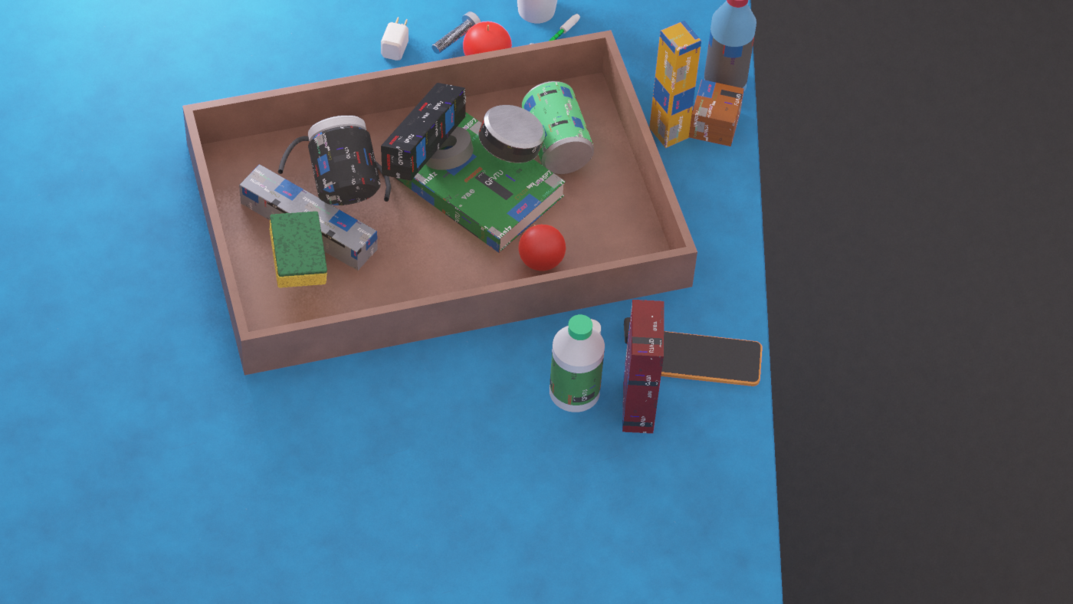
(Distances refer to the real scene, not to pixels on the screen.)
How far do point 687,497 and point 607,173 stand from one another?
1.720 ft

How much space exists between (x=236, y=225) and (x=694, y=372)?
2.111ft

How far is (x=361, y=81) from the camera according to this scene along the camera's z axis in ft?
11.200

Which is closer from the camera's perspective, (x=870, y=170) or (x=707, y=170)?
(x=707, y=170)

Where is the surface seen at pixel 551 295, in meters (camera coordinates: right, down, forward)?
(0.019, -0.008, 3.248)

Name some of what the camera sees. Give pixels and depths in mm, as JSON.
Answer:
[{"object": "box", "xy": [674, 83], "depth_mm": 3354}, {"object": "plug", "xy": [395, 41], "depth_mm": 3511}]

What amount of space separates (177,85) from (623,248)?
26.47 inches

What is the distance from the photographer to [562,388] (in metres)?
3.160

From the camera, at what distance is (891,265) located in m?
4.121

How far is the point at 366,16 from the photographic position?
3585mm

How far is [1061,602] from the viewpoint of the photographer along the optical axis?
147.75 inches

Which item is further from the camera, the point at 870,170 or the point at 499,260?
the point at 870,170

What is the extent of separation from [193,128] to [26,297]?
31.7 centimetres

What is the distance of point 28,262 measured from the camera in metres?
3.301

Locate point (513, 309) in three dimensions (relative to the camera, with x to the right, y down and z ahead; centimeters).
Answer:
(-3.0, 0.9, 325.0)

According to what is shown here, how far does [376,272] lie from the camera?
330.9 cm

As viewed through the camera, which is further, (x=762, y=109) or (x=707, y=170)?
(x=762, y=109)

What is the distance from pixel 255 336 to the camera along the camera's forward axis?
3152 millimetres
